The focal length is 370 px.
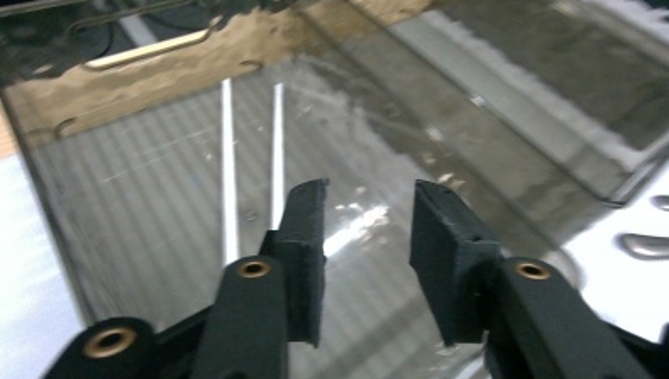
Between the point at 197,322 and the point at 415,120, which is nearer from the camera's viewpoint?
the point at 197,322

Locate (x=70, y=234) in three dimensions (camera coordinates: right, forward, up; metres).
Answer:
(-0.093, 0.130, -0.016)

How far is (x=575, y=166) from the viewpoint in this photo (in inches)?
11.15

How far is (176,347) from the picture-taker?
0.06 metres

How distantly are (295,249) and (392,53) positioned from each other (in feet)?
0.61

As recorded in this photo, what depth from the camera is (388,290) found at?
0.21 m

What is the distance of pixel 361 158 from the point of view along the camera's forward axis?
23.9 cm

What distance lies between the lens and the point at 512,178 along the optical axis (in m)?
0.20

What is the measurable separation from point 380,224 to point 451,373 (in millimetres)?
89

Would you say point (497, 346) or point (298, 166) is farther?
point (298, 166)

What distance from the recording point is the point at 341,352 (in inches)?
7.27

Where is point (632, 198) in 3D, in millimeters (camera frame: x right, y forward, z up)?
(138, 167, -4)

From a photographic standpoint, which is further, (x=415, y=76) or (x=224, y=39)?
(x=224, y=39)

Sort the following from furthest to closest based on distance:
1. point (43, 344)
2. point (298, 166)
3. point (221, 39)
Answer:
1. point (221, 39)
2. point (298, 166)
3. point (43, 344)

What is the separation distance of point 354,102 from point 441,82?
5.0 cm

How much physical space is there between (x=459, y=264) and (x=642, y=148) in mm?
326

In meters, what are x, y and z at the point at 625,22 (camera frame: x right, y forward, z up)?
(0.219, 0.272, 0.126)

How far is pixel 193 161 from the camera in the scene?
0.24m

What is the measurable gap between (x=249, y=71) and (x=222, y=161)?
0.09 m

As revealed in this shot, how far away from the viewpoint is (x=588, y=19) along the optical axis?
28.8cm

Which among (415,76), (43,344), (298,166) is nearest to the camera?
(43,344)

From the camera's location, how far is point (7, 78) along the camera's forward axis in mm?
200

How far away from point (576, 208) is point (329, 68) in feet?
0.51
